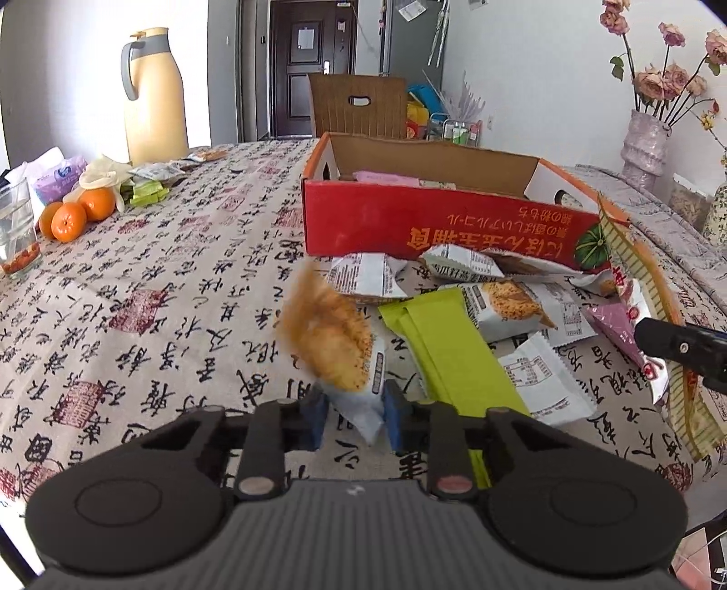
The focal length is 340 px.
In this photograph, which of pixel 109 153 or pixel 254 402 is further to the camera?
pixel 109 153

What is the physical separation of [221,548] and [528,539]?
4.9 centimetres

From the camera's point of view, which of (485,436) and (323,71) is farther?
(323,71)

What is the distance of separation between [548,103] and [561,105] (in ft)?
0.352

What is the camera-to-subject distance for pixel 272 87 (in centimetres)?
385.1

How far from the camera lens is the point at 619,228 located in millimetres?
149

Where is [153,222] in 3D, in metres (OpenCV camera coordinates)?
(-0.243, -0.097, 0.345)

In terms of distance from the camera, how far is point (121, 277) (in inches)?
9.96

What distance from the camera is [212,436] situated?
0.253 ft

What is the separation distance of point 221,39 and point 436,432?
3.309m

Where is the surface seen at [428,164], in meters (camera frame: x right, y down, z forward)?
(0.100, -0.197, 0.446)

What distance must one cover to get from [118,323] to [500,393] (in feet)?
0.829

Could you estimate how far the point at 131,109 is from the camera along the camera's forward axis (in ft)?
1.551

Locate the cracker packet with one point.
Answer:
[339, 350]

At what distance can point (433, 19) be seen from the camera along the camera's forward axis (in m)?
2.148

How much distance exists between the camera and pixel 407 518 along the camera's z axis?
5.0cm

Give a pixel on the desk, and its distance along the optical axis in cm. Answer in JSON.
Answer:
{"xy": [150, 291], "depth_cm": 23.9}

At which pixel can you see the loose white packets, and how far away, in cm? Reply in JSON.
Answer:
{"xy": [368, 277], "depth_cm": 23.8}

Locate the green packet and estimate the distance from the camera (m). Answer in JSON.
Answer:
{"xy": [448, 359], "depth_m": 0.163}

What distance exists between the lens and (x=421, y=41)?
2.300 metres
